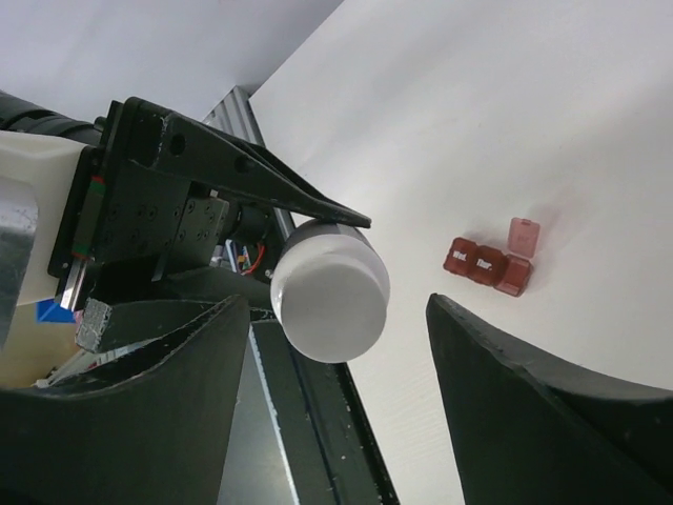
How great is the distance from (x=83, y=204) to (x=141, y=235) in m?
0.024

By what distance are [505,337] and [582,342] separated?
346mm

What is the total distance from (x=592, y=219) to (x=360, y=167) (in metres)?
0.298

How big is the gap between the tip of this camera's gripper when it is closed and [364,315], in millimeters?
11

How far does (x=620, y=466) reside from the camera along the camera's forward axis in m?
0.051

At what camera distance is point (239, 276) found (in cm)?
23.4

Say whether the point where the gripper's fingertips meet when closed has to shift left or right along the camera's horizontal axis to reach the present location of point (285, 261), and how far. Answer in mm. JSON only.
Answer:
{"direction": "left", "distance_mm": 21}

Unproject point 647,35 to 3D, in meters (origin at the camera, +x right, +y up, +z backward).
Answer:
(0.303, 0.218, -0.404)

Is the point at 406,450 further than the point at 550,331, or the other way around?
the point at 406,450

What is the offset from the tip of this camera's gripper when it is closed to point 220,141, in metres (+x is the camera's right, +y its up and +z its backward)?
(-0.046, 0.061, -0.010)

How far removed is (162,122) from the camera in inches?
5.43

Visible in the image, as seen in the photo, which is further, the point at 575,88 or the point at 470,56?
the point at 470,56

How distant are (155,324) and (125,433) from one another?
0.369ft

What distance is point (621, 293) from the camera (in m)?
0.374

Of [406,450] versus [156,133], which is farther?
[406,450]

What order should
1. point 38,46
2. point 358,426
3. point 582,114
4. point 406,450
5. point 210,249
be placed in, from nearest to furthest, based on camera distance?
1. point 210,249
2. point 582,114
3. point 406,450
4. point 358,426
5. point 38,46

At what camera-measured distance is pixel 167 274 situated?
198 mm

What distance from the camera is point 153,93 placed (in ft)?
2.469

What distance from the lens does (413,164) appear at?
1.741ft

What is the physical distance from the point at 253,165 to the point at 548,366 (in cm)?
13.6

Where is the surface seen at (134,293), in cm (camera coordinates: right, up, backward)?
(-8.3, -1.5, -16.3)

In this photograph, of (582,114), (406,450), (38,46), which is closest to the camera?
(582,114)

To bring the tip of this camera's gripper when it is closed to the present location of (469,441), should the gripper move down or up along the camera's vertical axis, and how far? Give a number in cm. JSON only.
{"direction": "down", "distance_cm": 2.9}

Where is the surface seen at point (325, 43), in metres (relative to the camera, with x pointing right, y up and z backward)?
(-0.026, 0.348, -0.673)

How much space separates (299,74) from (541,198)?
46.1 centimetres

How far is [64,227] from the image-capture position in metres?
0.149

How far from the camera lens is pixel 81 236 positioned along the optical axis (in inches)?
5.82
